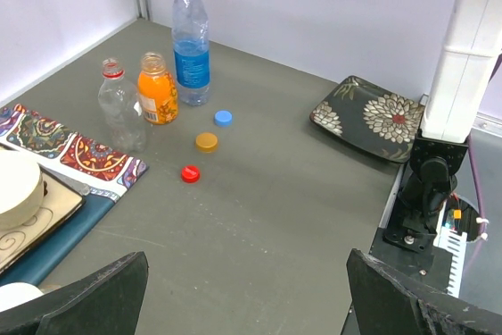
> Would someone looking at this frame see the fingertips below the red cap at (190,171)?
yes
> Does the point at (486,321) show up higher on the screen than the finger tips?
no
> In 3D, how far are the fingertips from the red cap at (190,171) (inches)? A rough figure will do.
17 inches
